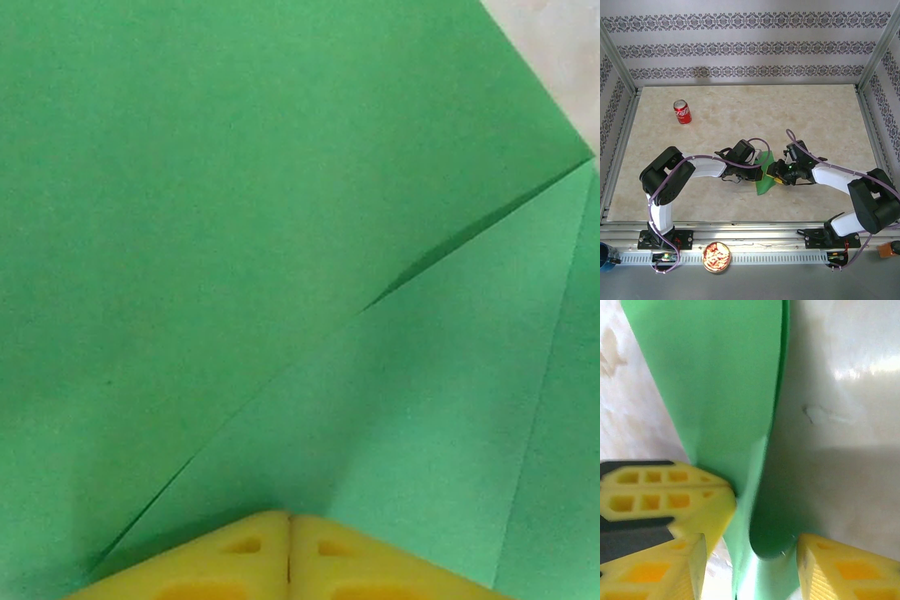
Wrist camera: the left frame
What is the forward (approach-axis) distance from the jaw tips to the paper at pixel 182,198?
0.7cm

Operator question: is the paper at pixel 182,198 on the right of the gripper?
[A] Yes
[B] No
B

